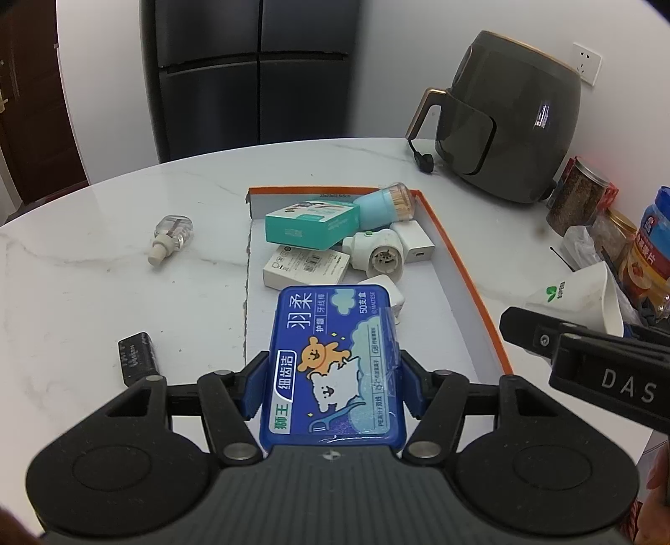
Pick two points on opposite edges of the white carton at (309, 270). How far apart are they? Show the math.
Actual span ≈ 8.2 cm
Endpoints: (264, 267), (345, 273)
Span in pixels = √((345 - 264)² + (273 - 267)²) = 81 px
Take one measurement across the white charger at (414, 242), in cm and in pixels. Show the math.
Actual span ≈ 5.3 cm
Endpoints: (405, 221), (423, 260)
Span in pixels = √((423 - 405)² + (260 - 221)²) = 43 px
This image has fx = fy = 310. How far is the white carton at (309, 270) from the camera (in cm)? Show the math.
Distance from the camera = focal length × actual span / span in pixels = 310 × 8.2 / 81 = 31.4 cm
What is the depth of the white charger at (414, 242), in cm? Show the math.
Distance from the camera = focal length × actual span / span in pixels = 310 × 5.3 / 43 = 38.2 cm
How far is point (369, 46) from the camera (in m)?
1.026
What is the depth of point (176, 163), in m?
0.491
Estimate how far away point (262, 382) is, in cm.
11.8
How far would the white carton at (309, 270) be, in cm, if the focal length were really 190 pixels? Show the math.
Distance from the camera = focal length × actual span / span in pixels = 190 × 8.2 / 81 = 19.2 cm
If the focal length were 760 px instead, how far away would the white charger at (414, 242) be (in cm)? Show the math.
Distance from the camera = focal length × actual span / span in pixels = 760 × 5.3 / 43 = 93.7 cm
